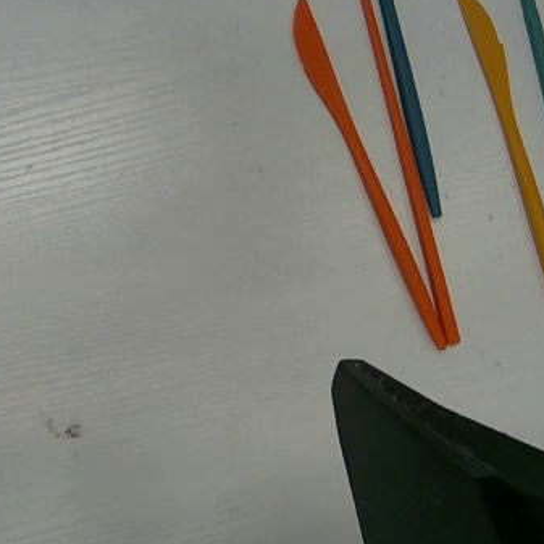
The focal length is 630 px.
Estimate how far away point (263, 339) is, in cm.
30.5
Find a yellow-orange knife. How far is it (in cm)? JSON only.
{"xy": [480, 23], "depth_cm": 31.3}
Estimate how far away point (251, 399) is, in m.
0.304
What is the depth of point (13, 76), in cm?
30.4
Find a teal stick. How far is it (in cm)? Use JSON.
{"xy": [539, 50], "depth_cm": 31.1}
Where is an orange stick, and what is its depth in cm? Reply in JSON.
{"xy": [310, 46], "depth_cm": 30.9}
